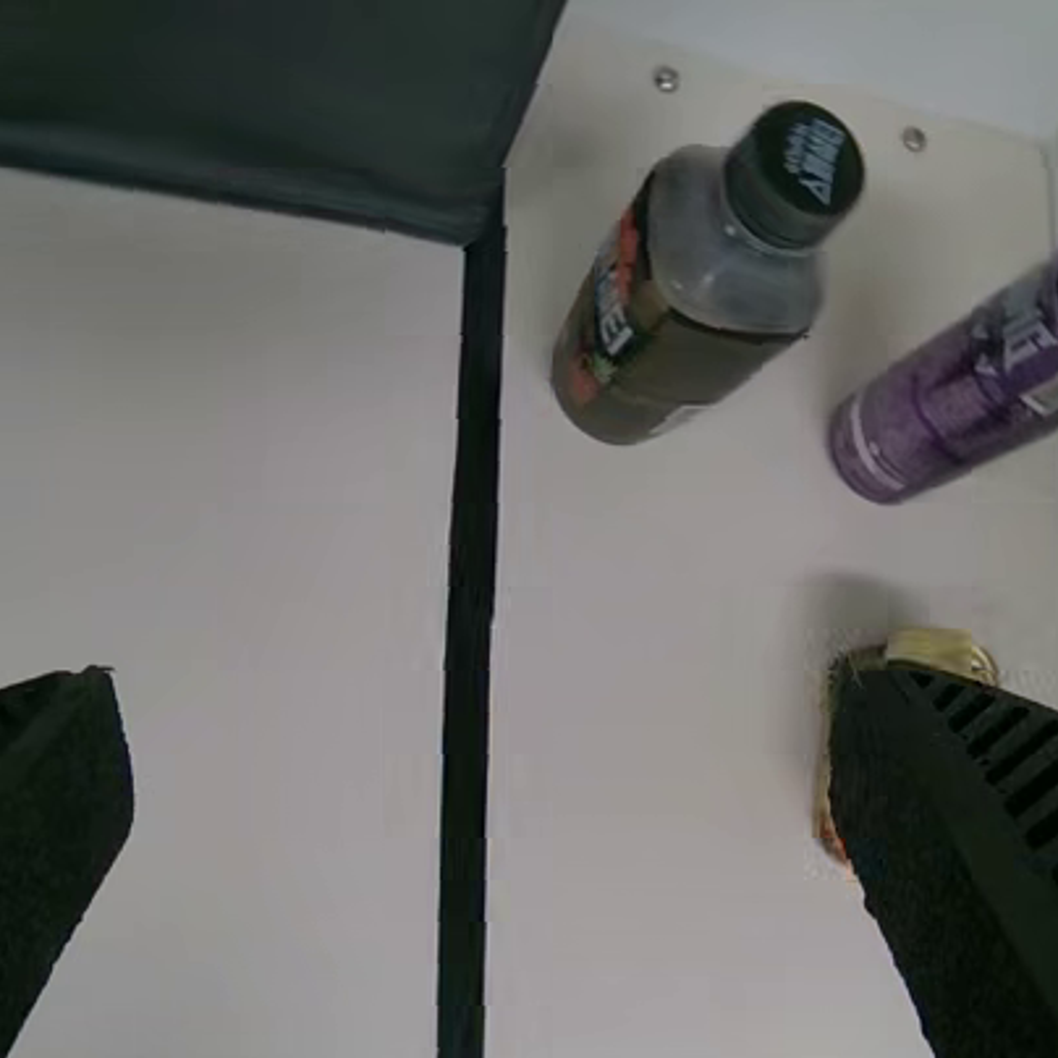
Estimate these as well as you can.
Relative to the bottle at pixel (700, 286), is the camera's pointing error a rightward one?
No
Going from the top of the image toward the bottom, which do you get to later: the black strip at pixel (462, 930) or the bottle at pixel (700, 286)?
The black strip
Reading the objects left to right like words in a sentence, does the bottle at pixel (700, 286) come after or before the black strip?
After
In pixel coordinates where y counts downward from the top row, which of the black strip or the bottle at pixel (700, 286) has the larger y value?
The black strip
